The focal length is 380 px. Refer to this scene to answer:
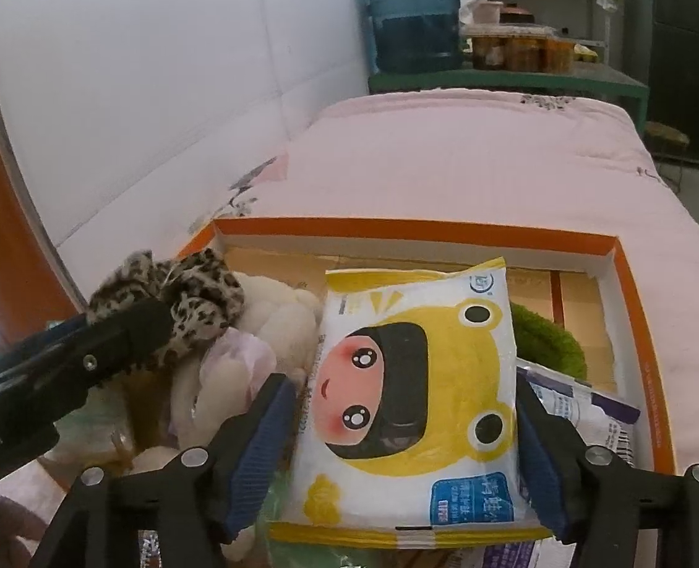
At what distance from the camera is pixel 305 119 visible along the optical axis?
2.208 ft

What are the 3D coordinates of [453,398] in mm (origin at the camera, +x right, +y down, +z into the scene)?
(31, 35, 109)

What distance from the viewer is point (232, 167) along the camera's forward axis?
1.616 ft

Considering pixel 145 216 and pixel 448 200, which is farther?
pixel 145 216

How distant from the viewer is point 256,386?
116 mm

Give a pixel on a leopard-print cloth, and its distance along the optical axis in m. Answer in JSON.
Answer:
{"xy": [190, 289], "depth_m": 0.155}

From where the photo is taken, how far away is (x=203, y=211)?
0.415 meters

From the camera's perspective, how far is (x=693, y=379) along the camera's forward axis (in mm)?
138

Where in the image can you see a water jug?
(413, 11)

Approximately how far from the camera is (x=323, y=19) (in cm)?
67.8

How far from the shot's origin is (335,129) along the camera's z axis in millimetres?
554

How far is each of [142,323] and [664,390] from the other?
0.202 m

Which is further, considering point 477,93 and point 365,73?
point 365,73

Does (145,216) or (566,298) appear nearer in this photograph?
(566,298)

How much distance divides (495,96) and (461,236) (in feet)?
1.457

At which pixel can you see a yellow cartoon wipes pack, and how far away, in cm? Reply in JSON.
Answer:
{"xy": [413, 388], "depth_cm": 11.6}

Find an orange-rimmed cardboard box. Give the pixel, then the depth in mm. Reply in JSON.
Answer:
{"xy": [407, 226], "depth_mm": 238}

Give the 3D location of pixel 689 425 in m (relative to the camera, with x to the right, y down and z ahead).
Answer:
(0.162, 0.071, 0.121)

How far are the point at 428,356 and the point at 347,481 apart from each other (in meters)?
0.048

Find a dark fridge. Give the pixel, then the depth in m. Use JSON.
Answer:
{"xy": [680, 23], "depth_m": 0.974}

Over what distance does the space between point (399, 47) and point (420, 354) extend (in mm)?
1103

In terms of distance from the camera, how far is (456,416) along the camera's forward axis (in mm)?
105
